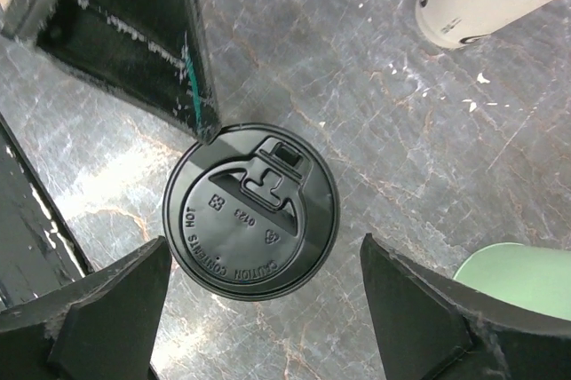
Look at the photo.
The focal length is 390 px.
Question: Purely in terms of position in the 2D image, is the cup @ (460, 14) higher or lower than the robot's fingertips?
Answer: Higher

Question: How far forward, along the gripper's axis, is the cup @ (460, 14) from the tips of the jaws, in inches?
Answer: 7.4 inches

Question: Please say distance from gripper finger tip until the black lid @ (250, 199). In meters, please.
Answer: 0.037 meters

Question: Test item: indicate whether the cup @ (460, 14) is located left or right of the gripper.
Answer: Right

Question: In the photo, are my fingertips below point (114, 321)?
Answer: No

